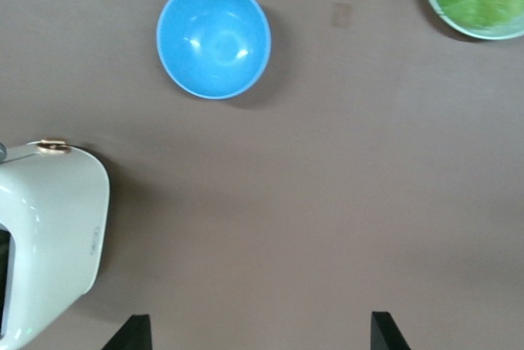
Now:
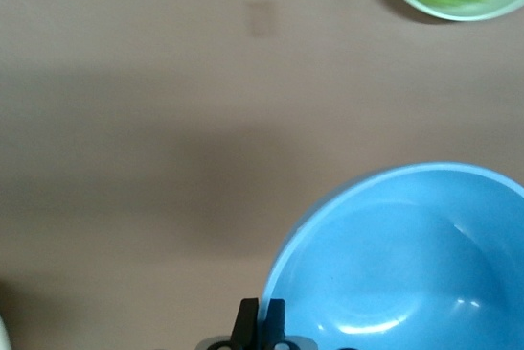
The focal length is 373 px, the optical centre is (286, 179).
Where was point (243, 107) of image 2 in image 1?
[315, 72]
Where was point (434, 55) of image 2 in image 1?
[457, 61]
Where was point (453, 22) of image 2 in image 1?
[474, 41]
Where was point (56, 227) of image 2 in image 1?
[165, 131]
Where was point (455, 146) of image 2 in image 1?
[464, 133]
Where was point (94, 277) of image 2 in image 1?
[179, 176]
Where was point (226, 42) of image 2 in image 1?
[314, 25]
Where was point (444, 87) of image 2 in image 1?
[461, 87]
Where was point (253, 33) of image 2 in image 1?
[333, 22]
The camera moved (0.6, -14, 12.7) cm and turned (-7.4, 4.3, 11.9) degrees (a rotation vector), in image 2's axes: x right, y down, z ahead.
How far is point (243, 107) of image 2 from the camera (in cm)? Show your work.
Same point in image 1: (315, 72)
Lens distortion: small
Corrected for the turn = (315, 72) rotated by (7.4, -4.3, -11.9) degrees = (259, 17)
Shift in y = 17 - 107 = -90 px
Pixels from centre = 17 - 179 = -162 px
Depth = (focal length * move down - pixels from centre * move ahead) / shift = (373 * (-14) - (-162) * 12.7) / (-90) = (-5222 - (-2057.4)) / (-90) = -3164.6 / (-90) = 35.2 cm
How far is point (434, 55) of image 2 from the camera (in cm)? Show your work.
Same point in image 1: (457, 61)
Lens distortion: small
Corrected for the turn = (457, 61) rotated by (7.4, -4.3, -11.9) degrees = (399, -21)
Shift in y = -21 - 55 = -76 px
Pixels from centre = -21 - 179 = -200 px
Depth = (focal length * move down - pixels from centre * move ahead) / shift = (373 * (-14) - (-200) * 12.7) / (-76) = (-5222 - (-2540)) / (-76) = -2682 / (-76) = 35.3 cm
